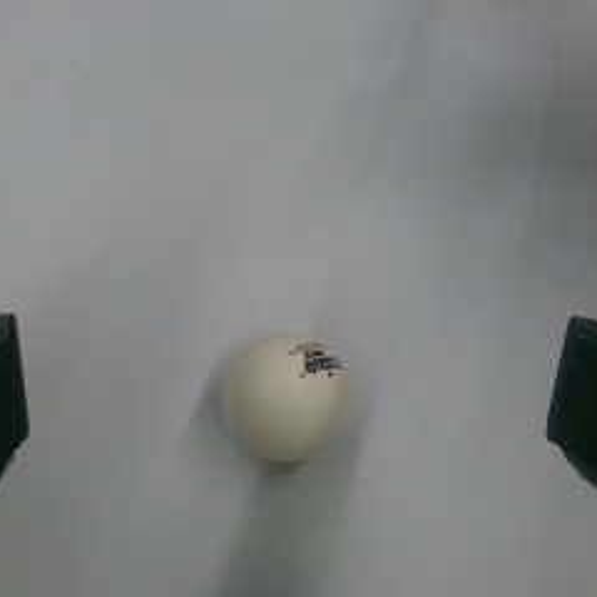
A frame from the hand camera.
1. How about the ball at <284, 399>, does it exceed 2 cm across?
yep
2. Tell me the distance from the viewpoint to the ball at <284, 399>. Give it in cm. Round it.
16 cm
